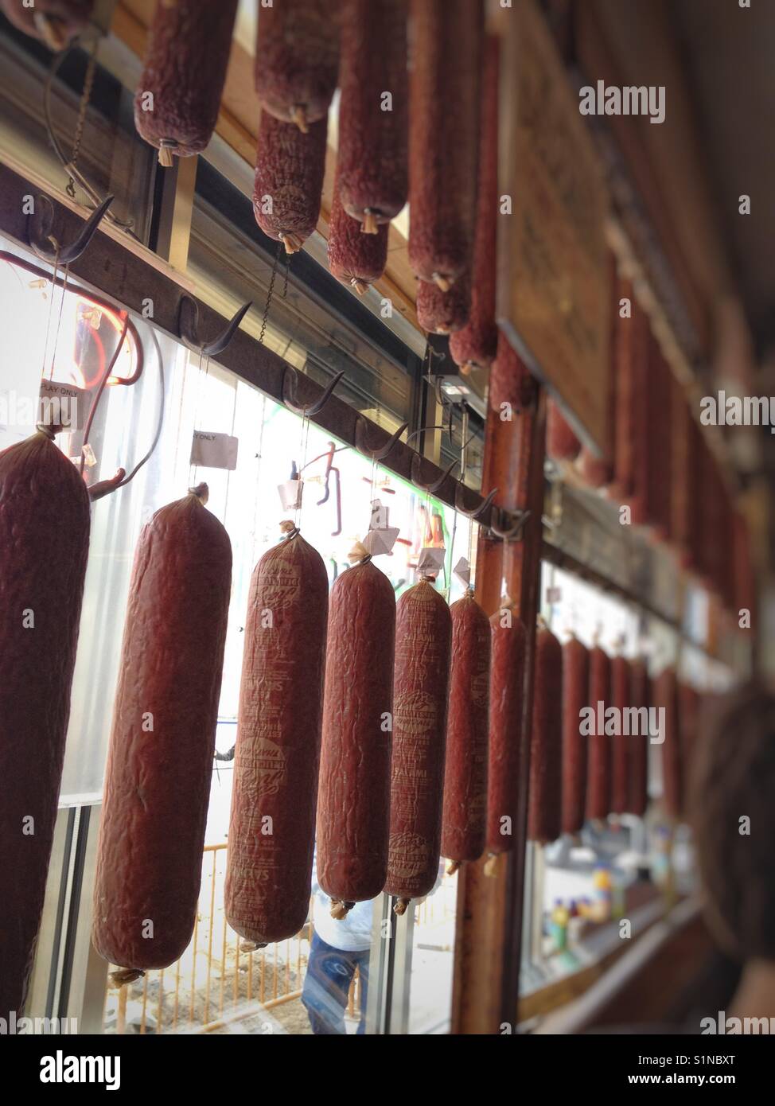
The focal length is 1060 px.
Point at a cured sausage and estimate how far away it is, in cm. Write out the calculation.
Position in the image: (161, 737)
Edge pixels: (135, 969), (192, 491)
Size in pixels = √((192 − 135)² + (969 − 491)²) = 481 px
Real size ≈ 43.7 cm
Depth = focal length × real size ÷ size in pixels = 1060 × 43.7 ÷ 481 = 96.3 cm
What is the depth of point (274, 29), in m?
0.95
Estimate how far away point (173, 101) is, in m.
0.93
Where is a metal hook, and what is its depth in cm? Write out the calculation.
Position in the image: (76, 243)
Edge pixels: (32, 248), (112, 203)
Size in pixels = √((112 − 32)² + (248 − 203)²) = 92 px
Real size ≈ 8.1 cm
Depth = focal length × real size ÷ size in pixels = 1060 × 8.1 ÷ 92 = 93.3 cm
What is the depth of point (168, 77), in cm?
92.9
